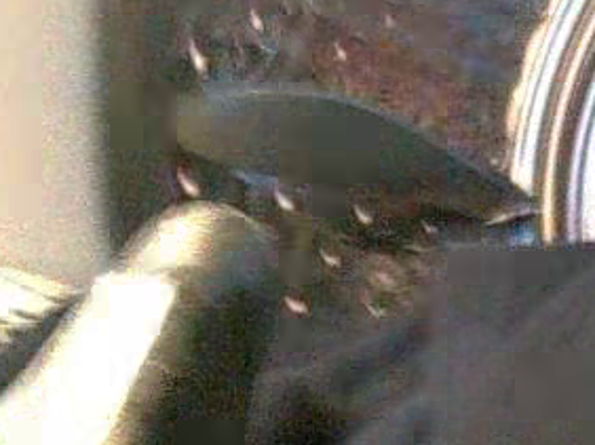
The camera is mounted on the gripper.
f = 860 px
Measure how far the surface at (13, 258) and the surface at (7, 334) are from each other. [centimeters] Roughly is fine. 4 cm
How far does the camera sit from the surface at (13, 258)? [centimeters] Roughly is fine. 27 cm
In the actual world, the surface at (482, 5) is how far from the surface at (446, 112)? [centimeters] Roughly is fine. 8 cm
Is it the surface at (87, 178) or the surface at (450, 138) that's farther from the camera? the surface at (450, 138)
